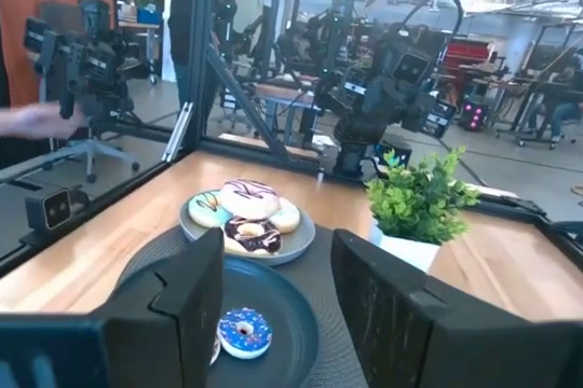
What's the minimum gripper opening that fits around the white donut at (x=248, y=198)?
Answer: 3 in
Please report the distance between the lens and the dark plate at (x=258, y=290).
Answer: 15 in
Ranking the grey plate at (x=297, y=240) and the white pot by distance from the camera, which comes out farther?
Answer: the grey plate
